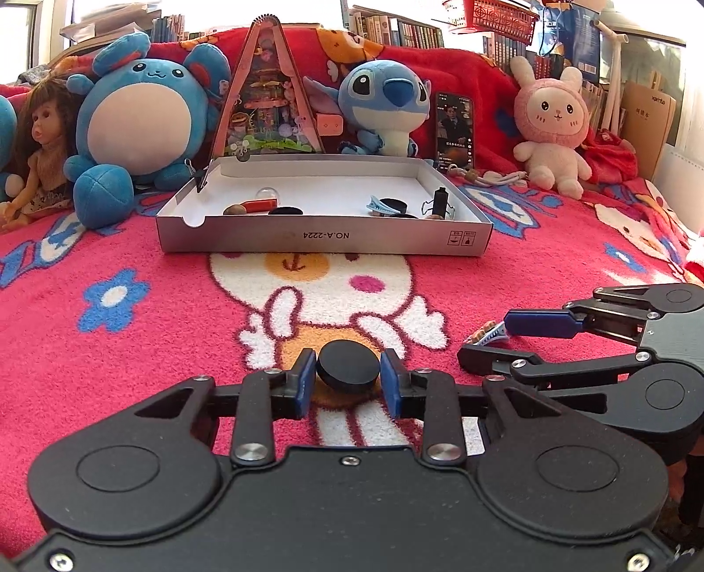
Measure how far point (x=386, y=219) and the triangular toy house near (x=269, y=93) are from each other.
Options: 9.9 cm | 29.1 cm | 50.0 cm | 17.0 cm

29.1 cm

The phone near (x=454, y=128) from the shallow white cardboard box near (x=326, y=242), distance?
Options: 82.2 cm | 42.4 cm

42.4 cm

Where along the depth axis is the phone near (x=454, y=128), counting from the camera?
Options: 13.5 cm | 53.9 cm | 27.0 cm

53.9 cm

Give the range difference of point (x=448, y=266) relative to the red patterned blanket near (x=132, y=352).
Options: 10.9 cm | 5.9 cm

10.9 cm

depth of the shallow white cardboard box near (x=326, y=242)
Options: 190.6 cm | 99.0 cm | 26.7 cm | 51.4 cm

26.7 cm

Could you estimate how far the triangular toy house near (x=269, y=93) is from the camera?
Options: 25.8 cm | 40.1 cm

40.1 cm

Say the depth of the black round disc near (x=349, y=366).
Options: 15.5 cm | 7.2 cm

15.5 cm

